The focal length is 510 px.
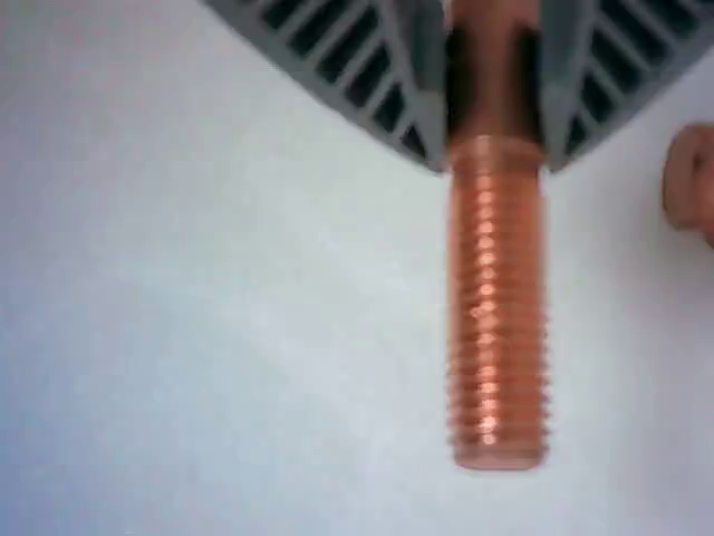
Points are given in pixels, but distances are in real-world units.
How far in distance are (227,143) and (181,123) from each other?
13 millimetres

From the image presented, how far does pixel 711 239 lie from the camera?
16.2 cm

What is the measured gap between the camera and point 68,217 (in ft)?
0.50

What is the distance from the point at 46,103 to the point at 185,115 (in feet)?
0.12

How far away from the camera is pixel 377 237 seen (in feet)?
0.53

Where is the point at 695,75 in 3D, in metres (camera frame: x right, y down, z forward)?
(0.098, -0.052, 0.141)

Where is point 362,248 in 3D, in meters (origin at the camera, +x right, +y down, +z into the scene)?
(0.005, -0.004, 0.162)

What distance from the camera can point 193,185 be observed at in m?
0.15

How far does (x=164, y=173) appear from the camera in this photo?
5.83 inches

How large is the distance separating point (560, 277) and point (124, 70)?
14.6 cm

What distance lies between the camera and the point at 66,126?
5.56 inches

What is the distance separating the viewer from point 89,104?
139mm

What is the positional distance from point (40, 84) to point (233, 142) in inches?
2.05

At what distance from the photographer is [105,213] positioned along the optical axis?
153 millimetres
